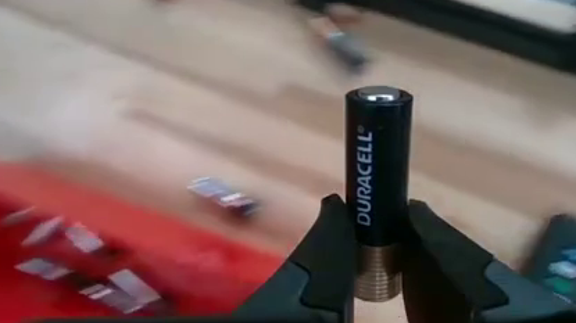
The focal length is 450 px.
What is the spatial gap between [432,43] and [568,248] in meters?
0.159

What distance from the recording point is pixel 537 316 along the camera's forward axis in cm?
5.5

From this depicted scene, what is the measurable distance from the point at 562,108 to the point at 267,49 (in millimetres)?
212

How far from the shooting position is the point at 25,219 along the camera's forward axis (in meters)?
0.397

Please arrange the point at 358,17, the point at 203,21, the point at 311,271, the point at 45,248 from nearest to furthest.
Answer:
the point at 311,271 → the point at 358,17 → the point at 203,21 → the point at 45,248

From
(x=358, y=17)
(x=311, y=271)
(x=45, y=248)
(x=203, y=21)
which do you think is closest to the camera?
(x=311, y=271)

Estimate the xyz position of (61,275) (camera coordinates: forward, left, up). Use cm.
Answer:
(38.0, 17.6, -8.9)

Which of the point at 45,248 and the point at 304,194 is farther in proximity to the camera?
the point at 45,248

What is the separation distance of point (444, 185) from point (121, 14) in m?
0.293

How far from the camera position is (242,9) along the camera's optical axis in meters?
0.351

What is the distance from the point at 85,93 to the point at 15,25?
9.8 cm

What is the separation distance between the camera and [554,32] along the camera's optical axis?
264mm

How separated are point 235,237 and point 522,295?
295 mm

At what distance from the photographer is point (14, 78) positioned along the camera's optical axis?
0.419 meters

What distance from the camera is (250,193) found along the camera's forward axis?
34.3 cm

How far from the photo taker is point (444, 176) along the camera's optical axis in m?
0.298

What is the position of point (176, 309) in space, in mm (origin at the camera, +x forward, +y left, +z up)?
(353, 81, -111)

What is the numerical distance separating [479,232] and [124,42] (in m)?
0.313

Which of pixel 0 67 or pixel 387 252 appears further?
pixel 0 67

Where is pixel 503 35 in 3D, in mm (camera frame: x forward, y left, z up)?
(279, -141, 83)

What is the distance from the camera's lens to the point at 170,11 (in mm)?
371

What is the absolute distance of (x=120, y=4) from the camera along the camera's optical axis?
1.269 feet
